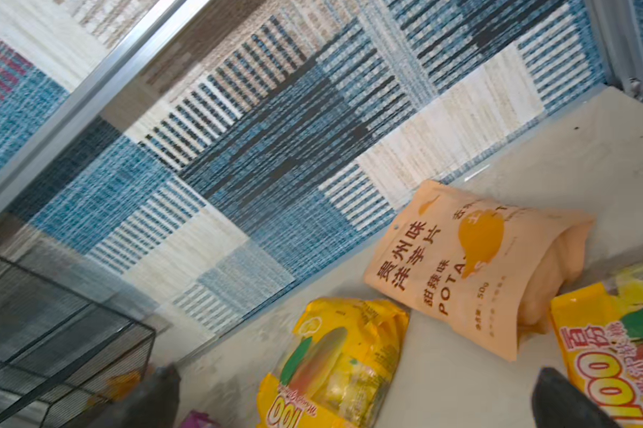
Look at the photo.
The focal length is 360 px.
[request] Relative to the yellow mango snack packet at <324, 390>, is the gripper on the right or the left in this photo?
[reply] right
[request] Compared with the yellow mango snack packet at <324, 390>, which side is the pale orange packet at <474, 259> on in the image, left or right?
[reply] right
[request] Compared to the yellow mango snack packet at <324, 390>, which way vertically is the pale orange packet at <474, 259> in the image, down or up?
[reply] up
